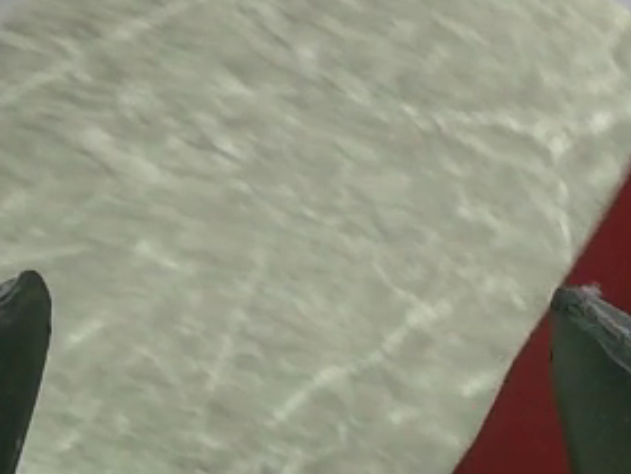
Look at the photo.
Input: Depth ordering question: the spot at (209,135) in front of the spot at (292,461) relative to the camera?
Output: No
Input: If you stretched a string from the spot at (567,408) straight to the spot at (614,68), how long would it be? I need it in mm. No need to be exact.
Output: 504 mm
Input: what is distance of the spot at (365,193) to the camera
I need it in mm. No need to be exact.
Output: 490 mm
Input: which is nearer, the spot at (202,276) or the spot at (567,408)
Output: The spot at (567,408)
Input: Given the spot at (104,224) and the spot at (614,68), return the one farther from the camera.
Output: The spot at (614,68)
